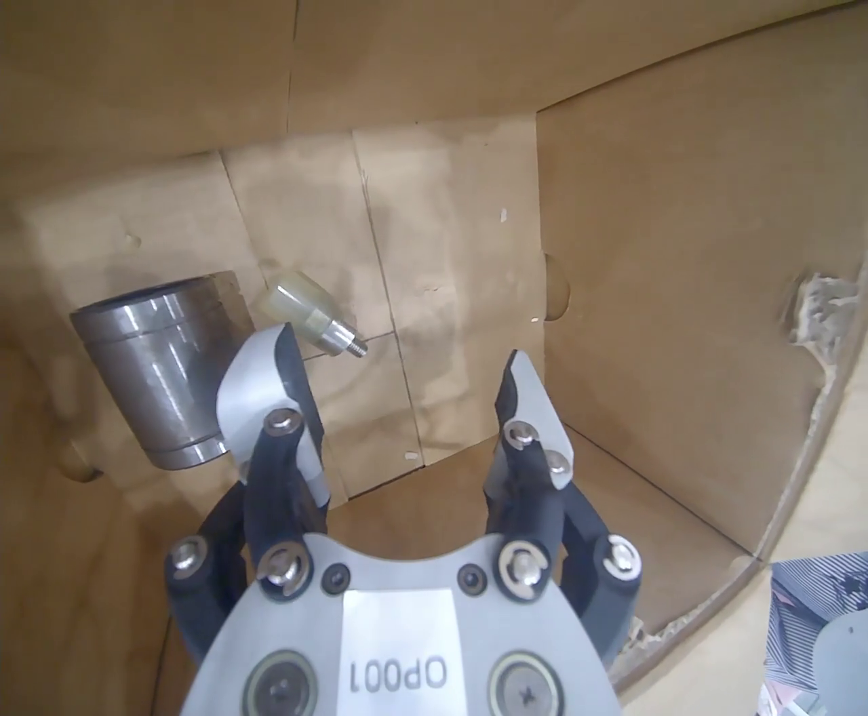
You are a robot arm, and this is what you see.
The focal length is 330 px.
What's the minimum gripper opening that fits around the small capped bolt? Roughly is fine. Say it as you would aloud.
one inch
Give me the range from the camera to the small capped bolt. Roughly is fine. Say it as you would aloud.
seven inches
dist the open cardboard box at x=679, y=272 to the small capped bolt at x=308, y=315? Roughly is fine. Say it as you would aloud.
seven inches
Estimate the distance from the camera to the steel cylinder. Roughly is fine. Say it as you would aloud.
five inches
